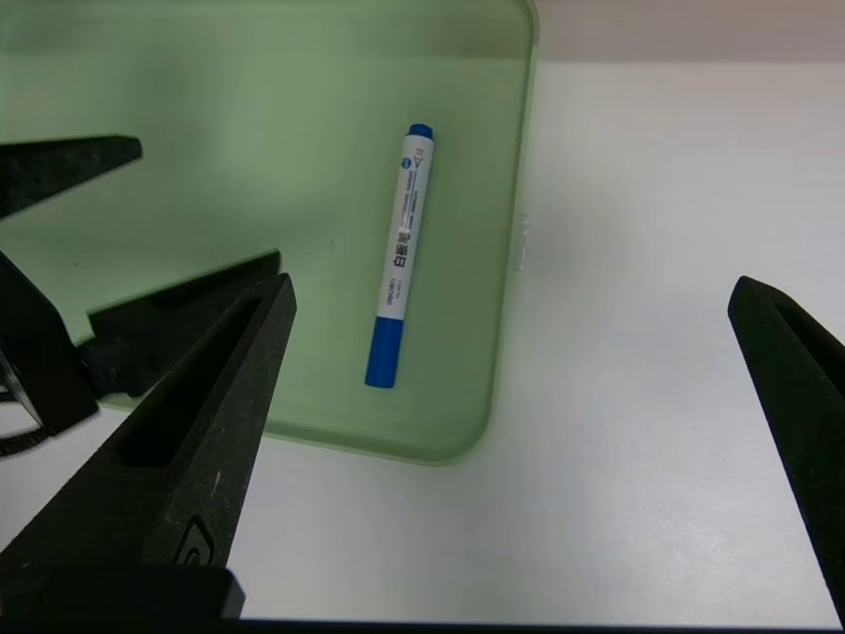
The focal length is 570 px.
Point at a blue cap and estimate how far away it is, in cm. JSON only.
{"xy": [385, 352], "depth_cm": 31.0}
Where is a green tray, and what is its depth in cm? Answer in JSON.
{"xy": [202, 78], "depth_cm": 35.9}
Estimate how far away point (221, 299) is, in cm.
19.3
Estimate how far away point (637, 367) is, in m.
0.29
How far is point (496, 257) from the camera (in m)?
0.31
